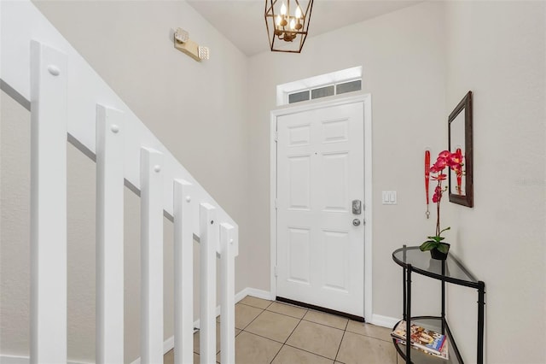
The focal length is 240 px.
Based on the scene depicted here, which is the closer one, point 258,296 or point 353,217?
point 353,217

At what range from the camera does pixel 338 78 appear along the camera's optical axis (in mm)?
2543

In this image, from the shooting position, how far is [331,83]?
2582 mm

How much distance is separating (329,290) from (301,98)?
2.06 m

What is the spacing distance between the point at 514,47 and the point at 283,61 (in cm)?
216

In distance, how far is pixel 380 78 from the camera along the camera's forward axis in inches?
89.2

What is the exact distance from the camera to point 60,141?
45 cm

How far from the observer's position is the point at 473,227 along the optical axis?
4.27 ft

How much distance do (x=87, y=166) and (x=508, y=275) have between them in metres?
2.10

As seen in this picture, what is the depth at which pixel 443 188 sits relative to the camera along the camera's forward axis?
6.44 ft

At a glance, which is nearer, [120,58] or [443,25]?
[120,58]

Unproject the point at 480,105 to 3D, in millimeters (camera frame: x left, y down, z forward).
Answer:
(-1038, -381, 1215)

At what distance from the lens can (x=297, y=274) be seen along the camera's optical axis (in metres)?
2.61

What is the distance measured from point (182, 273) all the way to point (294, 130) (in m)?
2.18

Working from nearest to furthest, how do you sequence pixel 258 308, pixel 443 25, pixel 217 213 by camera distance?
1. pixel 217 213
2. pixel 443 25
3. pixel 258 308

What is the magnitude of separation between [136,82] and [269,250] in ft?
6.74

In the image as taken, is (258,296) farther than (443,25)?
Yes

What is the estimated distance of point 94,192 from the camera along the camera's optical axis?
1.48 meters

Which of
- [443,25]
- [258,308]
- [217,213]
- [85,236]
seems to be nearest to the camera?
[217,213]

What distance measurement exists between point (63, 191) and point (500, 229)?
56.7 inches

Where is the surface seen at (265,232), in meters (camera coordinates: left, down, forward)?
(0.08, 0.59, 2.82)

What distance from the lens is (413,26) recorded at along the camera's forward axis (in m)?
2.14

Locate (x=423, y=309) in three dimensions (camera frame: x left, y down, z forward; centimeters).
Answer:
(-128, 108, 207)
